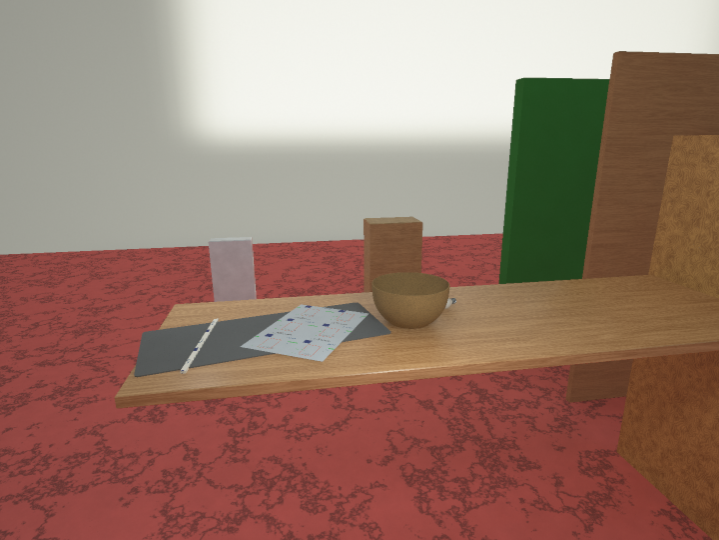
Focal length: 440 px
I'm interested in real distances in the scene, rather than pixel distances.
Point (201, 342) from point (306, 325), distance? 10.1 inches
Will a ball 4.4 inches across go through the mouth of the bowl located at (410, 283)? yes
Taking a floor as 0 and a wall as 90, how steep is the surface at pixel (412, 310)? 79 deg
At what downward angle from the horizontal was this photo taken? 16 deg
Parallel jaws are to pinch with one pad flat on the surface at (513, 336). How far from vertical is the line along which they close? 0 deg
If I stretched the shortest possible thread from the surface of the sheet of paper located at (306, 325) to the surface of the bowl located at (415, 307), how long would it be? 1.8 inches
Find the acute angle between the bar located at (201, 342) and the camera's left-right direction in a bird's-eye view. 86 deg
